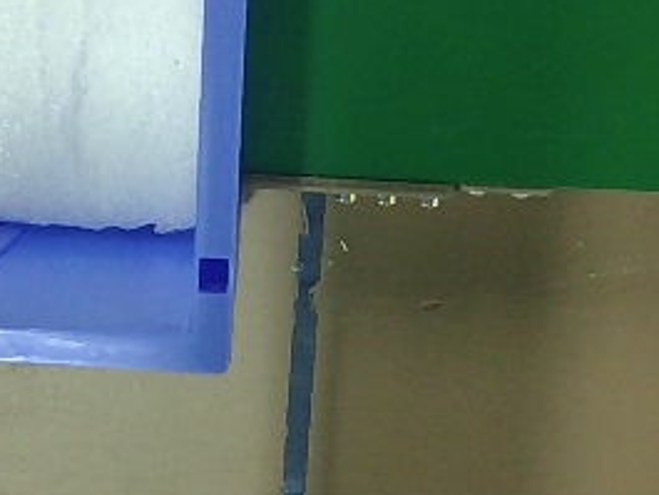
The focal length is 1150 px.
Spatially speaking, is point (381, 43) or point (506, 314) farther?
point (506, 314)

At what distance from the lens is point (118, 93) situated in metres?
0.418

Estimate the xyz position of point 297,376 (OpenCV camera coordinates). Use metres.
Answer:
(-0.014, 0.054, 0.480)

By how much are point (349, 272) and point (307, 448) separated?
0.257 ft

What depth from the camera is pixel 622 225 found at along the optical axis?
47.4cm

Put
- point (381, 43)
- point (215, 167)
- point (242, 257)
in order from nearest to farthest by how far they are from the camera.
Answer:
point (215, 167) → point (381, 43) → point (242, 257)

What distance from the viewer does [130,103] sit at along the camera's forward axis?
419 millimetres

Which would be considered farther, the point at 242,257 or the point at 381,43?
the point at 242,257

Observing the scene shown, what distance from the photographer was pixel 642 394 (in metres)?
0.490

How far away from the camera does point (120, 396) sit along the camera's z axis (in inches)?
18.78

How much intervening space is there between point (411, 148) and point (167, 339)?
0.111m

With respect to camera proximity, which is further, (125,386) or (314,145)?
(125,386)

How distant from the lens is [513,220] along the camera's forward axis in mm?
471

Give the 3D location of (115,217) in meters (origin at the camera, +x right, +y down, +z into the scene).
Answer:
(-0.080, -0.011, 0.428)

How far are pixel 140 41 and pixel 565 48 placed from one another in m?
0.149

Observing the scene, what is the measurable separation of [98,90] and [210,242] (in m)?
0.119

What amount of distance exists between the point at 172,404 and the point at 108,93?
138 mm

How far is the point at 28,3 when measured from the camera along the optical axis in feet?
1.340

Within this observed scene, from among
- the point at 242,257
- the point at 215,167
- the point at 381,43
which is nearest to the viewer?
the point at 215,167

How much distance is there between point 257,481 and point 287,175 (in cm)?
16.1

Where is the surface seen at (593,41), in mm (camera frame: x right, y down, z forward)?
(86, -68, 385)

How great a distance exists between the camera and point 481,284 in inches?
18.73

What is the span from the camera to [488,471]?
1.619ft
